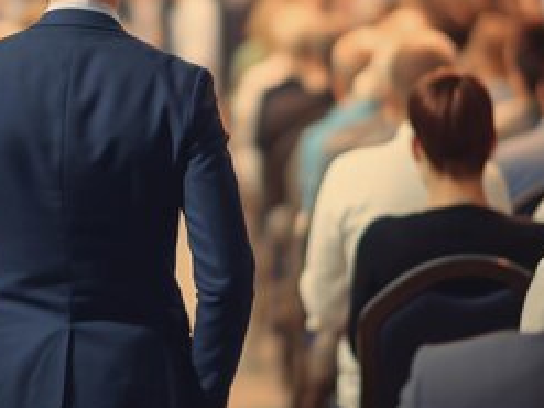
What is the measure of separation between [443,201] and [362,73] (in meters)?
2.60

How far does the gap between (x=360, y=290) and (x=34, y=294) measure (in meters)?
1.32

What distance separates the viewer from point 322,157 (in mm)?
5593

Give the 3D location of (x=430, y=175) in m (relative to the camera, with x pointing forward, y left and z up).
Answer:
(3.72, -0.32, 0.06)

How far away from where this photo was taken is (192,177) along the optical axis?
238 cm

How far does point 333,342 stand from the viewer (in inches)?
174

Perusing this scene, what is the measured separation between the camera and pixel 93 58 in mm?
2398

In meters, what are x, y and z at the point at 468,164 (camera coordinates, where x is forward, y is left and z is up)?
(3.68, -0.39, 0.08)

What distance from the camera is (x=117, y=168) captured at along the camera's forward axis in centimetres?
238

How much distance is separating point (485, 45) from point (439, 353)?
4.59m

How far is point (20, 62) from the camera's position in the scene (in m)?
2.40

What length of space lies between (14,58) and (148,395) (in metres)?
0.48

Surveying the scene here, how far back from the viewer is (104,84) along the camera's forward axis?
2.39m

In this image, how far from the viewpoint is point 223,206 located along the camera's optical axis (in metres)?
2.39

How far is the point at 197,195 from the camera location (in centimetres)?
238

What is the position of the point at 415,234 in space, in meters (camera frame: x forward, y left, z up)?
(3.58, -0.28, -0.06)

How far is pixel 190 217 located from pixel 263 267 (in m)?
4.95

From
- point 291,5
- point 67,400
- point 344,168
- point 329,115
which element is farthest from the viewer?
point 291,5

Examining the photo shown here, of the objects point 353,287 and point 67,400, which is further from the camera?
point 353,287

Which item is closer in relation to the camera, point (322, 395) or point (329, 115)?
point (322, 395)

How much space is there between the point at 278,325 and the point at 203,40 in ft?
24.7

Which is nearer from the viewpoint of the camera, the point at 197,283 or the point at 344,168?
the point at 197,283

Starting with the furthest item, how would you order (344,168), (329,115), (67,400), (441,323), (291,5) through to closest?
(291,5)
(329,115)
(344,168)
(441,323)
(67,400)
